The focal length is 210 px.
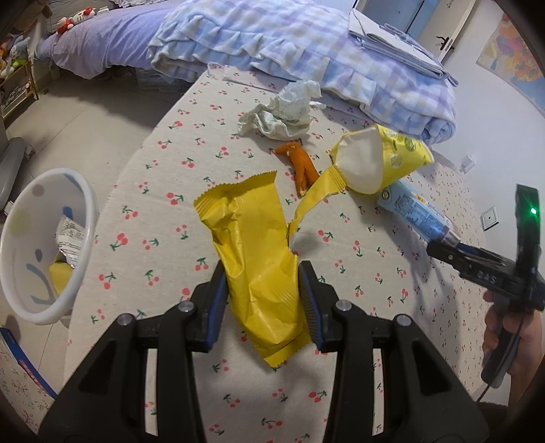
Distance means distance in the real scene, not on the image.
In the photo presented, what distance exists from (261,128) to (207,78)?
18.6 cm

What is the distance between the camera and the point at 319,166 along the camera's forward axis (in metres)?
0.253

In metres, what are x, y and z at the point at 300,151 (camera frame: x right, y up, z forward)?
(0.040, 0.070, 0.221)

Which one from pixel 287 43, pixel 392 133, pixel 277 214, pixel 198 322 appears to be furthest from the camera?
pixel 287 43

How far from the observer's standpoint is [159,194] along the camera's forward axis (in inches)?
7.12

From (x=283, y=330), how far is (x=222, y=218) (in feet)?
0.223

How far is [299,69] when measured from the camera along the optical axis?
0.944 ft

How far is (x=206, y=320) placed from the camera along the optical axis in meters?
0.071

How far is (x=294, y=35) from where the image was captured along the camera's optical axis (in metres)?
0.267

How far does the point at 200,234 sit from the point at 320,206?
128 mm

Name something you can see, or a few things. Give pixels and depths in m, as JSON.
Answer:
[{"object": "orange peel", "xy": [300, 163], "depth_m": 0.219}, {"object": "crumpled yellow wrapper", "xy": [252, 238], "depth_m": 0.115}, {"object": "checked blue blanket", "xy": [306, 57], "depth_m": 0.275}, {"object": "crumpled white paper", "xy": [282, 112], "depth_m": 0.228}, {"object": "cherry-print bed", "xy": [163, 190], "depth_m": 0.183}, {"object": "white bin", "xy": [85, 218], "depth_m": 0.152}]

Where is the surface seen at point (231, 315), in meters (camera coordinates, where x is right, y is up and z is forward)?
(-0.025, -0.078, 0.148)

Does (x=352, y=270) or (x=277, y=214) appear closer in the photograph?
(x=277, y=214)

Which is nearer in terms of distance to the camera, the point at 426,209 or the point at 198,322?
the point at 198,322

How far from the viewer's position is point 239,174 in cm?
21.6

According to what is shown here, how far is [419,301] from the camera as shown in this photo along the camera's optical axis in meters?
0.196

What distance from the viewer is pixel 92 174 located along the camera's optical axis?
48.0 centimetres

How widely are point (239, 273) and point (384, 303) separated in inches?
6.91
